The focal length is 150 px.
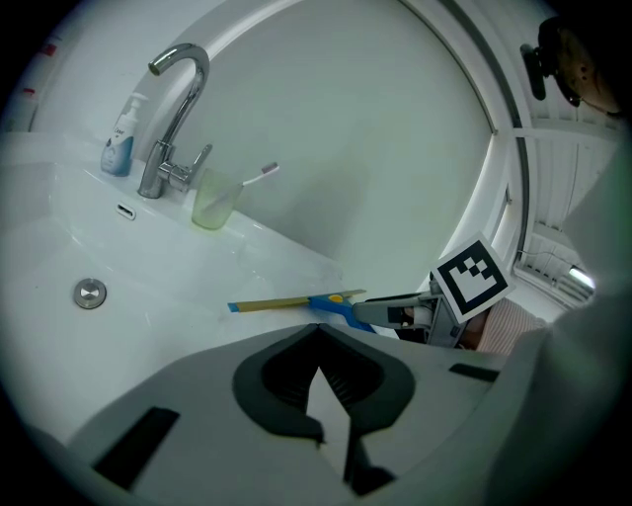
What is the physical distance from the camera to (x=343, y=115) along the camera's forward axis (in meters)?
0.390

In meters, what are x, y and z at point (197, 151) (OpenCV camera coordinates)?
(-0.346, -0.301, 0.321)

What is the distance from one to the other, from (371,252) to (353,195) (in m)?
0.262

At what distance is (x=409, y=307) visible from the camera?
0.154 m

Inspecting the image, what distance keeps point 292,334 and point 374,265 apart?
64.0cm

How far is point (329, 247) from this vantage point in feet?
1.834

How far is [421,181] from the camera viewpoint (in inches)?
22.25

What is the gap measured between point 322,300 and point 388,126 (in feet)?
2.155

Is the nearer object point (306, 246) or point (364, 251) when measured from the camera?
point (306, 246)

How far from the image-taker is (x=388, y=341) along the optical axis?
3.01 inches

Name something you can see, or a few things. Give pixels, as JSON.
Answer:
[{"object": "squeegee", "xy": [297, 303]}]

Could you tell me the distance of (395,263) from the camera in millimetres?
698

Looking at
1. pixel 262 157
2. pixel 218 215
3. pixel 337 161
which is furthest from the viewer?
pixel 337 161

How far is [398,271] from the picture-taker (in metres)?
0.728

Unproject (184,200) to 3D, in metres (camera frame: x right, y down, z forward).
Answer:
(-0.275, -0.112, 0.243)

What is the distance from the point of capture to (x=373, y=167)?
0.488 metres

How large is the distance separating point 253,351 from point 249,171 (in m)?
0.468

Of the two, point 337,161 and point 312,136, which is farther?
point 337,161
